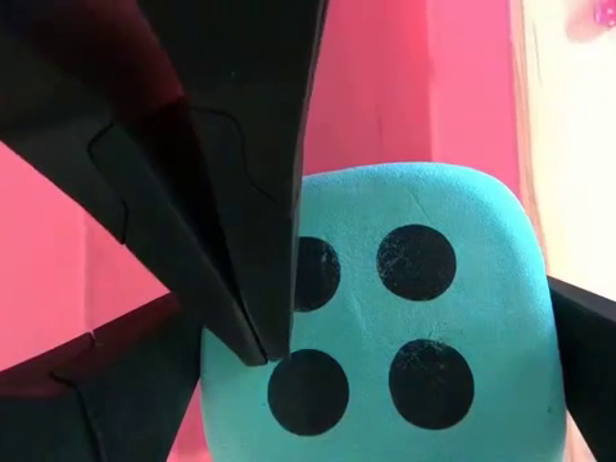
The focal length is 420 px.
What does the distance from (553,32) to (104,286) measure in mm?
252

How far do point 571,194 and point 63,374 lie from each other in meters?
0.216

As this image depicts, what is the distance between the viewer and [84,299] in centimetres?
20.0

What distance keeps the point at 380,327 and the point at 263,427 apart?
3.2 centimetres

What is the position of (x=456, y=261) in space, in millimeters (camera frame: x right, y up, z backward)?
(30, -6, -83)

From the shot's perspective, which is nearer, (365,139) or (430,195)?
(430,195)

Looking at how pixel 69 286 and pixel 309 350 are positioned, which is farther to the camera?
pixel 69 286

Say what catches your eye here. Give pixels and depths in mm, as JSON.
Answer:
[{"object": "teal die", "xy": [379, 335], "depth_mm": 84}]

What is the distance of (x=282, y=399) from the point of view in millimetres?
86

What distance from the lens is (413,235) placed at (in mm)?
84

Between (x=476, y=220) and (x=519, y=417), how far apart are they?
4.1 cm

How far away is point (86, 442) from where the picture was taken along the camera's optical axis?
0.063 metres

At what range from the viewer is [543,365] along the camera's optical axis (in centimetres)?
8.1

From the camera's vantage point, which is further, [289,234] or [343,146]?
[343,146]

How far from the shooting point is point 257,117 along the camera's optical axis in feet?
0.160

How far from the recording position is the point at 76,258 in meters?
0.201

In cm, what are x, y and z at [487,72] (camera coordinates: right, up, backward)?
(8.9, 7.8, -19.9)

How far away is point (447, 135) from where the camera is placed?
198 mm
